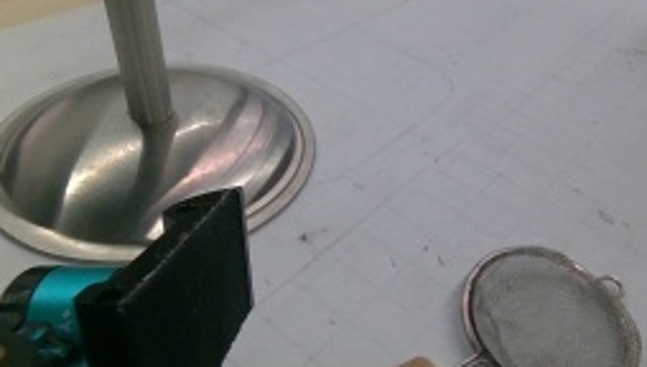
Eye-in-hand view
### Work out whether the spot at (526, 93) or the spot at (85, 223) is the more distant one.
spot at (526, 93)

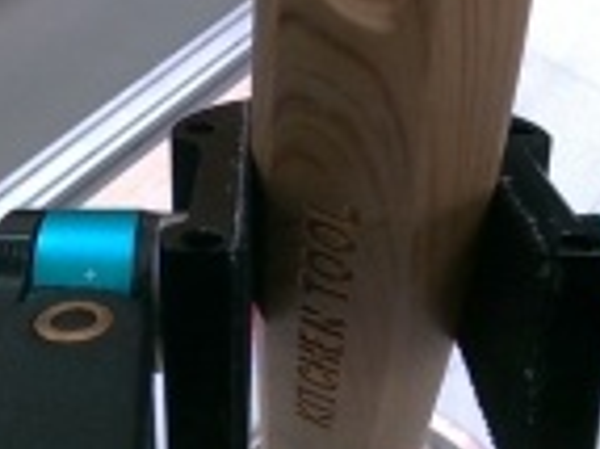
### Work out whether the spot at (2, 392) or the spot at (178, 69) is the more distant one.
spot at (178, 69)

